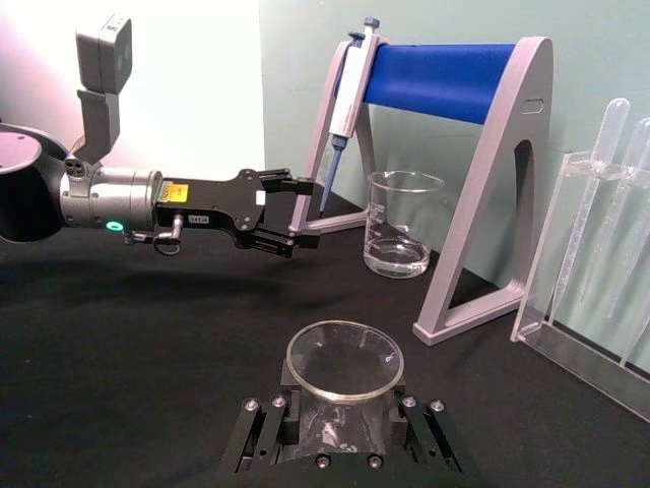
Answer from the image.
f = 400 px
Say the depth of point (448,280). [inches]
roughly 14.6 in
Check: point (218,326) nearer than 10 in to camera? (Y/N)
N
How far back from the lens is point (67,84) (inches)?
roughly 33.8 in
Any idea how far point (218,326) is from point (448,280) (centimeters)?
roughly 22.8 cm
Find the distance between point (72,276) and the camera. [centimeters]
roughly 48.1 cm
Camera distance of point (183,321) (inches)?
roughly 16.1 in
